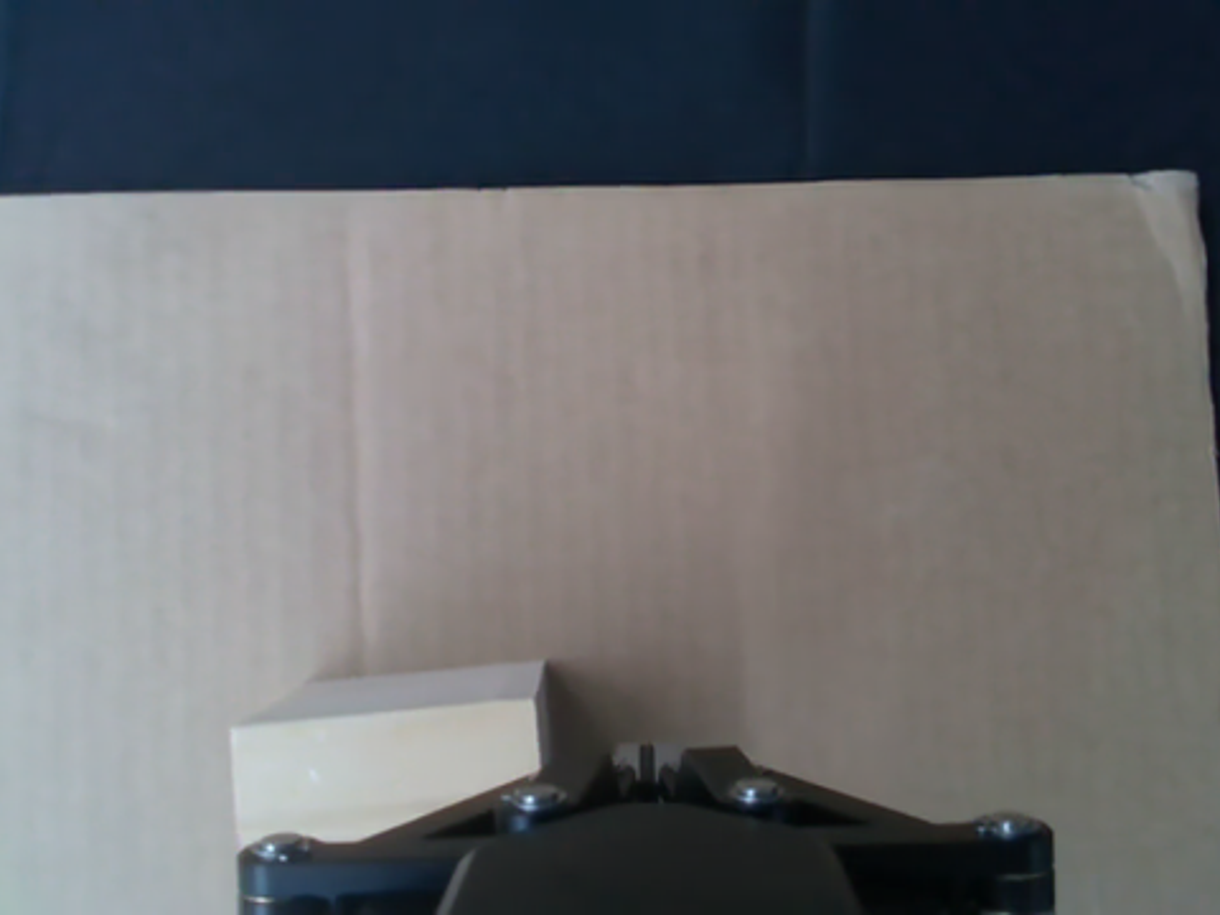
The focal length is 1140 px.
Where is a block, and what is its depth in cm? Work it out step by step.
Location: (374, 748)
Endpoints: (234, 770), (547, 741)
Size in the image = sqrt((547 - 234)**2 + (770 - 741)**2) = 314 px
True size ~ 6.1 cm
Distance = focal length * true size / size in the image = 1140 * 6.1 / 314 = 22.1 cm
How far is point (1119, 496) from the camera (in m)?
0.31
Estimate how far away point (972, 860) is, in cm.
12.0
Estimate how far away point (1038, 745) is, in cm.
30.0
